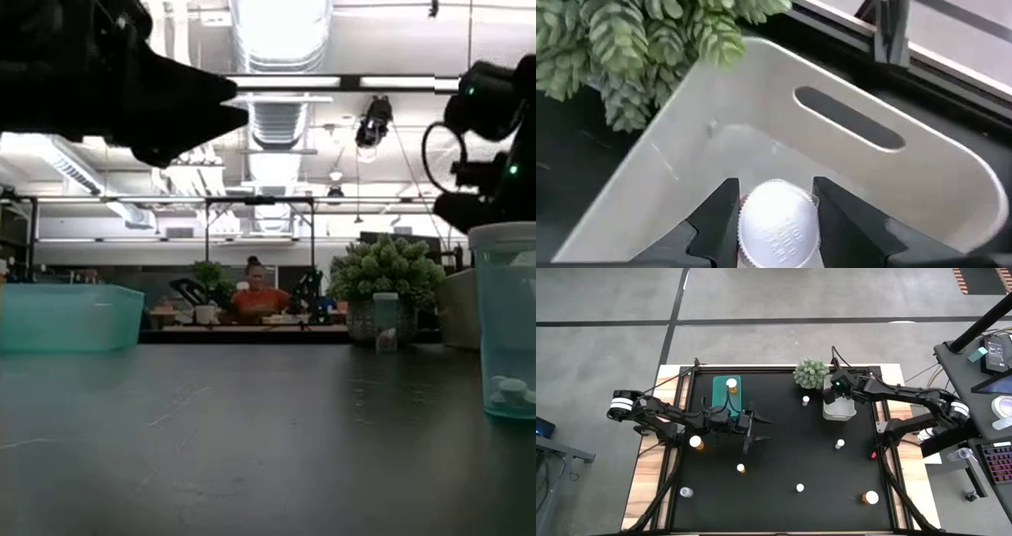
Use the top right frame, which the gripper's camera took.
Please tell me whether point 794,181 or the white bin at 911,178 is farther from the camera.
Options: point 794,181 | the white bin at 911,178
point 794,181
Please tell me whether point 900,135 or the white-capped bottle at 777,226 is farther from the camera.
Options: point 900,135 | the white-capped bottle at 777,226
point 900,135
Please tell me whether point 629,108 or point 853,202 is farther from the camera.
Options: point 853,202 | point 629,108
point 629,108
